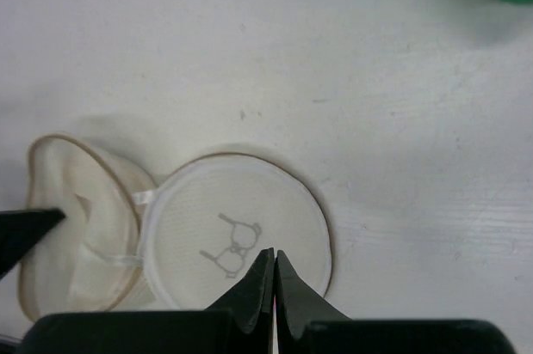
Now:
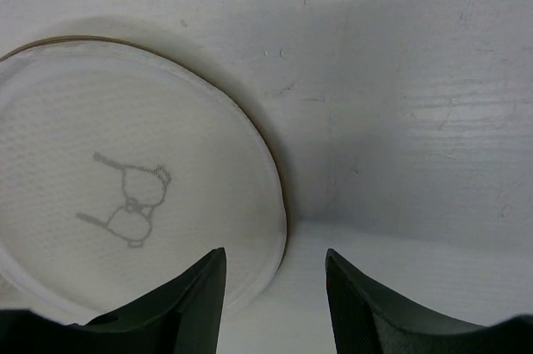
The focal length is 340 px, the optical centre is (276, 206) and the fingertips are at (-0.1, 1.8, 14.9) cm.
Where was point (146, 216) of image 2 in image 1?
[242, 255]
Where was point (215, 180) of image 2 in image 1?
[289, 233]
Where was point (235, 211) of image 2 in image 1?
[300, 253]
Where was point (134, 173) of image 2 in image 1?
[240, 226]
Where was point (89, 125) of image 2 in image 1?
[220, 198]
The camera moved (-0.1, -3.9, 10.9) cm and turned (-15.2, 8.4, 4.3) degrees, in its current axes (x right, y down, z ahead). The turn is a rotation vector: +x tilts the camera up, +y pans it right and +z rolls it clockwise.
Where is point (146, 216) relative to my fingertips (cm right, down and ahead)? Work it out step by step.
Same point in image 1: (242, 255)
Lens distortion: small
With the camera's turn undone = (242, 255) rotated by (15.2, -8.4, -4.3) degrees = (191, 169)
Disparity in y = 169 - 216 = -47 px
Pixels from centre = 169 - 206 = -37 px
Depth = (focal length · move down - pixels from centre · move ahead) / disparity = (340 · (-3.9) - (-37) · 10.9) / (-47) = (-1326 - (-403.3)) / (-47) = -922.7 / (-47) = 19.6 cm
Right of the camera = (x - centre x) · depth / focal length = (146 - 276) · 19.6 / 340 = -7.5 cm
Down from the camera = (y - centre y) · depth / focal length = (216 - 206) · 19.6 / 340 = 0.6 cm
Offset = (right, down, depth) - fingertips = (-7.5, 0.6, 19.6) - (-0.1, 1.8, 14.9) = (-7.4, -1.2, 4.7) cm
Is that point where the fingertips would close? no
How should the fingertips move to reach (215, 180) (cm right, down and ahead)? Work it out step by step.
Same point in image 1: (289, 233)
Lens distortion: small
With the camera's turn undone = (289, 233) rotated by (15.2, -8.4, -4.3) degrees = (237, 143)
Disparity in y = 143 - 180 = -37 px
Pixels from centre = 143 - 206 = -63 px
Depth = (focal length · move down - pixels from centre · move ahead) / disparity = (340 · (-3.9) - (-63) · 10.9) / (-37) = (-1326 - (-686.7)) / (-37) = -639.3 / (-37) = 17.3 cm
Right of the camera = (x - centre x) · depth / focal length = (215 - 276) · 17.3 / 340 = -3.1 cm
Down from the camera = (y - centre y) · depth / focal length = (180 - 206) · 17.3 / 340 = -1.3 cm
Offset = (right, down, depth) - fingertips = (-3.1, -1.3, 17.3) - (-0.1, 1.8, 14.9) = (-3.0, -3.1, 2.4) cm
Is that point where the fingertips would close? no
